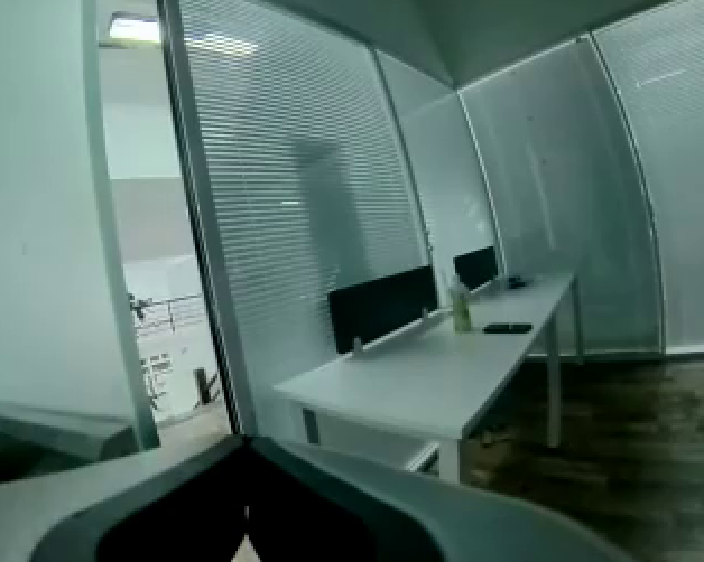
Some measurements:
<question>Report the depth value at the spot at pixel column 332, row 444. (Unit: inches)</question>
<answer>46.2 in</answer>
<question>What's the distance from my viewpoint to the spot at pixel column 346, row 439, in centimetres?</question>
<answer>122.9 cm</answer>
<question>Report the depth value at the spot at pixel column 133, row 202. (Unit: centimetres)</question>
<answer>174.1 cm</answer>
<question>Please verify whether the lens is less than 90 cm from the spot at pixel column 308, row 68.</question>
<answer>Nope</answer>
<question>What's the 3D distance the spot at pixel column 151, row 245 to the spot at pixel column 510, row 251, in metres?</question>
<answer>2.571 m</answer>
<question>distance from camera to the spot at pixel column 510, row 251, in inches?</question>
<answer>103.6 in</answer>
